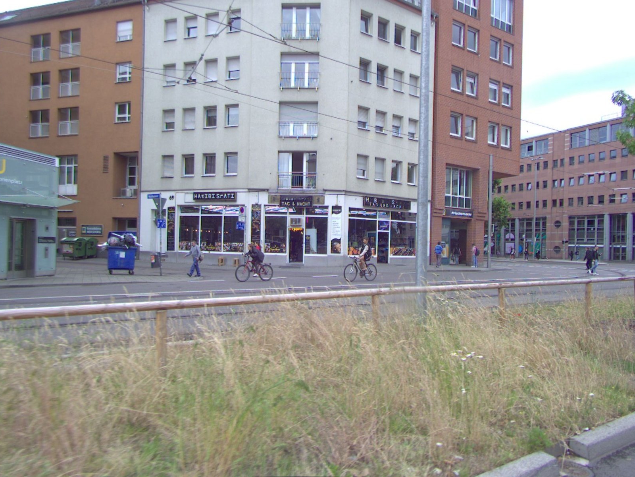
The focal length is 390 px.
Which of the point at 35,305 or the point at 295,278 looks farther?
the point at 295,278

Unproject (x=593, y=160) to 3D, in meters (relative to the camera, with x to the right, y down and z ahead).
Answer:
(41.97, -11.44, 61.31)

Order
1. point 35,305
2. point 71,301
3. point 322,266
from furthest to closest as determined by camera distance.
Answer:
point 322,266 → point 71,301 → point 35,305

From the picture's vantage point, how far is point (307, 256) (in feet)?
79.7

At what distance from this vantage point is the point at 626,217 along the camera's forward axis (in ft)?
190

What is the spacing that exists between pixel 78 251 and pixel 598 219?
226 ft

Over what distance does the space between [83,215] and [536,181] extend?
6865cm

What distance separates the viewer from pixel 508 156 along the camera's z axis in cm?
3298

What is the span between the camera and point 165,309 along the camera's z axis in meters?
7.87

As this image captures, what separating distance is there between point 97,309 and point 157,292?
2627 millimetres

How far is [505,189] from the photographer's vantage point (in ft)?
241

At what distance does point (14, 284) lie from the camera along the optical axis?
1165 cm

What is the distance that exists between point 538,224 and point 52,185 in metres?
72.0

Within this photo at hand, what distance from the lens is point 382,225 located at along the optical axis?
26.4m

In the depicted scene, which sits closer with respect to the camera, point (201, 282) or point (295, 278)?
point (201, 282)

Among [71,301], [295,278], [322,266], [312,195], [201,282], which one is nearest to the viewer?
[71,301]

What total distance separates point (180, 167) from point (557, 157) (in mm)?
63921

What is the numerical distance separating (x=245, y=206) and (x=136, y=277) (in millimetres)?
11022

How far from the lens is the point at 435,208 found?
28901 millimetres

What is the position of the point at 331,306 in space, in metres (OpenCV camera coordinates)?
(0.21, 0.98, 5.83)

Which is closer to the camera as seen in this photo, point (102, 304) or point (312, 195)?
point (102, 304)

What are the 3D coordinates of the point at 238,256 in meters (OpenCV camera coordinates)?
(-5.02, 1.12, 24.66)

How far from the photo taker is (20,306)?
7.67 meters
